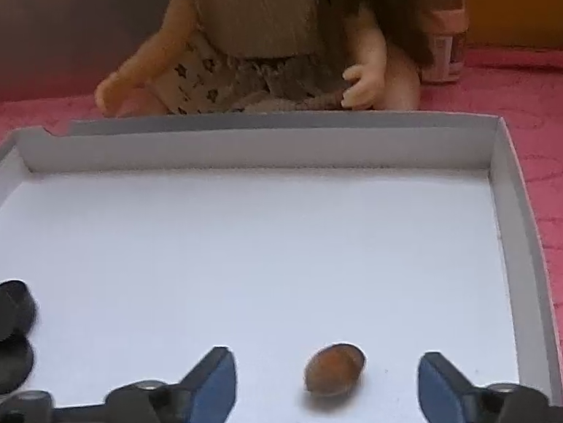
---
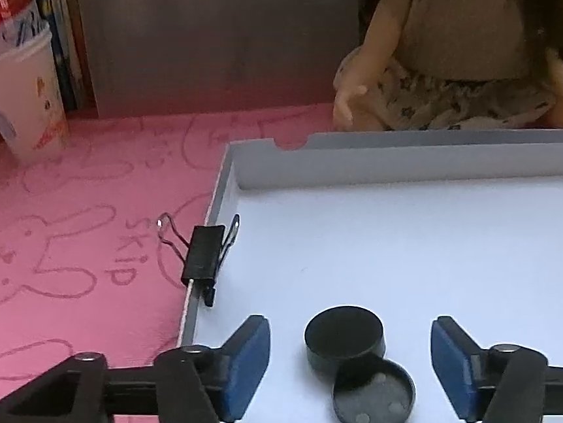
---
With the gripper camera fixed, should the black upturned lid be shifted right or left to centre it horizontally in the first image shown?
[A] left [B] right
[B]

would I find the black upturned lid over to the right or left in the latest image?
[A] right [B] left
[A]

